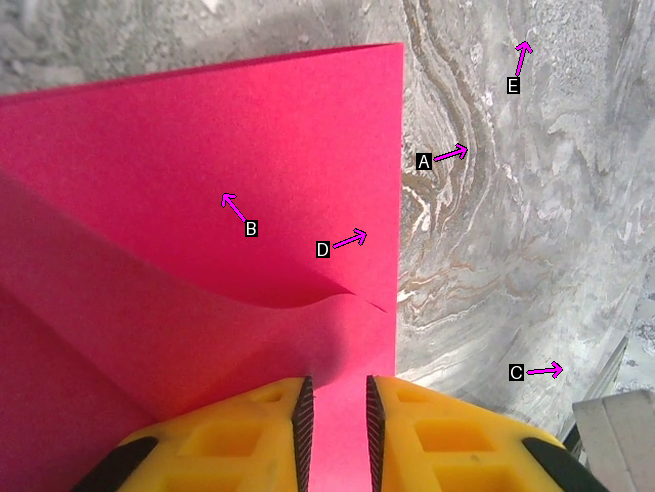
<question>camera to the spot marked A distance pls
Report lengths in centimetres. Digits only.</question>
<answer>11.7</answer>
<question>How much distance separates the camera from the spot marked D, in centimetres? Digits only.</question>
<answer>9.3</answer>
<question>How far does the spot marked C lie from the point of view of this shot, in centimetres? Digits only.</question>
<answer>30.6</answer>
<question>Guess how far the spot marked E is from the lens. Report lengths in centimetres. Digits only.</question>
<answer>12.6</answer>
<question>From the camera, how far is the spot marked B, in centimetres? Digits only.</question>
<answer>6.7</answer>
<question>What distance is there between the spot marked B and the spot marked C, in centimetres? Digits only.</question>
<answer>32.4</answer>
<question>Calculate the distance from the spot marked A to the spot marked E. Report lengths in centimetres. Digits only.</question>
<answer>4.3</answer>
